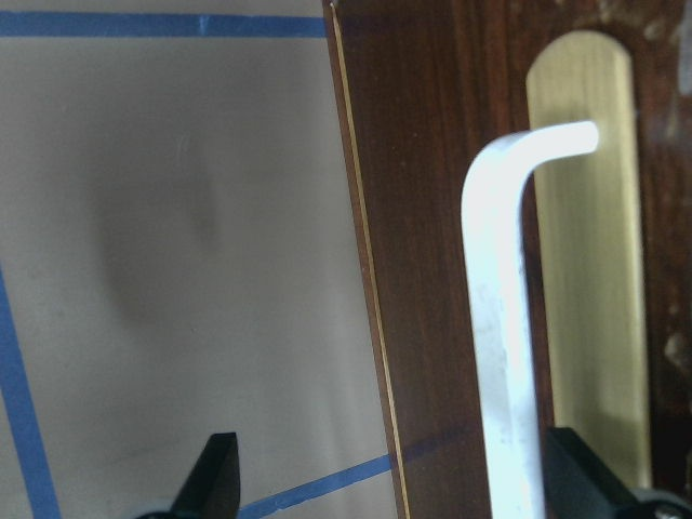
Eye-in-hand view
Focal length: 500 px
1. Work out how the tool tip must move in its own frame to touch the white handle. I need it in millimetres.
Right by 21 millimetres, up by 83 millimetres, back by 41 millimetres
